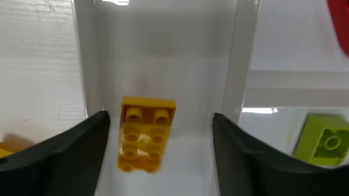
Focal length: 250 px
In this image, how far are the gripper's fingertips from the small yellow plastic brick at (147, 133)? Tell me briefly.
Estimated at 1.2 cm.

